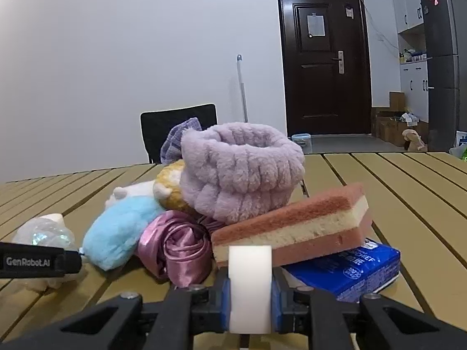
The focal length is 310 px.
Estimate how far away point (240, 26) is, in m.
1.558
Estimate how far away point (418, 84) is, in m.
3.064
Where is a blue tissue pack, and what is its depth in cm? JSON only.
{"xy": [349, 274], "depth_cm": 17.7}
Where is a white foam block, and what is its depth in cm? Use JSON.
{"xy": [250, 262], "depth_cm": 12.7}
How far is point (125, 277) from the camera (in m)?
0.235
